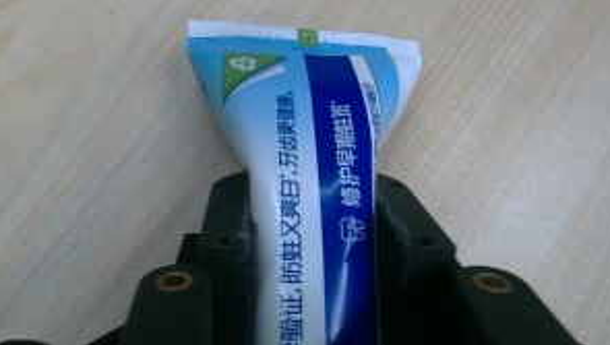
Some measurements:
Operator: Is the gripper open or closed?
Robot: Closed around an item.
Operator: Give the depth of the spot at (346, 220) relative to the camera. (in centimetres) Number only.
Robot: 8.0
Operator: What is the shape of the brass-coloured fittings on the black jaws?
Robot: They are round and ring-shaped.
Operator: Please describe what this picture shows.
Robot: A black gripper holds a blue-and-white tube with Chinese lettering above a light wood-grain surface.
